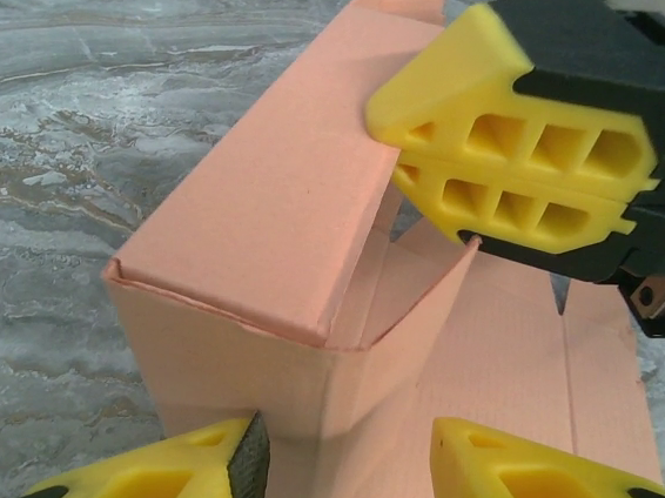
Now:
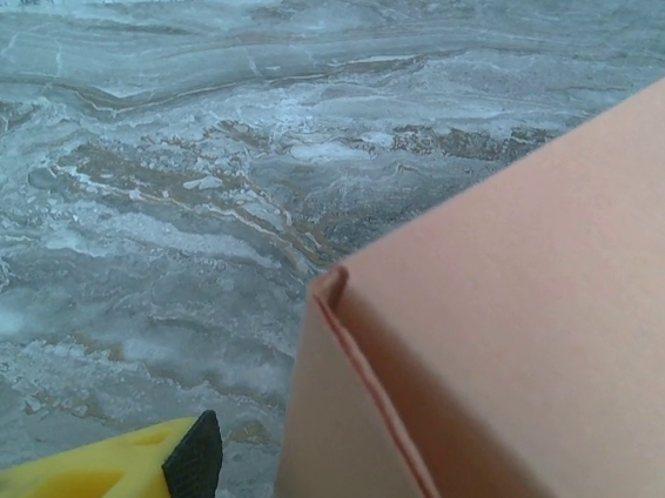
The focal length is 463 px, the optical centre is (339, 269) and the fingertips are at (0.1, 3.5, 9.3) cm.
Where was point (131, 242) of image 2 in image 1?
out of view
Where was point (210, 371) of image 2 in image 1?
[75, 360]
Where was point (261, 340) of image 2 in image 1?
[120, 327]
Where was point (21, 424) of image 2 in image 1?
out of view
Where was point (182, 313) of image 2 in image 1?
[39, 309]
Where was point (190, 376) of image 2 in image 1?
[56, 366]
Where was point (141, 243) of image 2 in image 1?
out of view
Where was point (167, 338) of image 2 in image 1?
[26, 335]
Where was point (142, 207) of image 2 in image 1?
out of view
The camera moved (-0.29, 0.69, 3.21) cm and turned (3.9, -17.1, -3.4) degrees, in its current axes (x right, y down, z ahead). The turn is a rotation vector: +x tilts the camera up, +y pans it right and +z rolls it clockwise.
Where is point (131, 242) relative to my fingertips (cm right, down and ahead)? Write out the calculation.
Same point in image 1: out of view, so can't triangulate
Estimated depth ≈ 17.6 cm
Right of the camera = (x − centre x) × depth ÷ focal length = (131 − 339) × 17.6 ÷ 463 = -7.9 cm
Down from the camera = (y − centre y) × depth ÷ focal length = (242 − 269) × 17.6 ÷ 463 = -1.0 cm
From the fingertips = (right, down, depth) − fingertips = (-7.9, -1.0, 17.6) − (0.1, 3.5, 9.3) = (-8.0, -4.5, 8.3) cm
Between the fingers? no
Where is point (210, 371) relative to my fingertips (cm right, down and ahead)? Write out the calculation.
Same point in image 1: (75, 360)
Lens distortion: small, but the shift is too small to rely on once the turn is undone
Estimated depth ≈ 14.5 cm
Right of the camera = (x − centre x) × depth ÷ focal length = (210 − 339) × 14.5 ÷ 463 = -4.0 cm
Down from the camera = (y − centre y) × depth ÷ focal length = (371 − 269) × 14.5 ÷ 463 = 3.2 cm
From the fingertips = (right, down, depth) − fingertips = (-4.0, 3.2, 14.5) − (0.1, 3.5, 9.3) = (-4.1, -0.3, 5.2) cm
Between the fingers? no
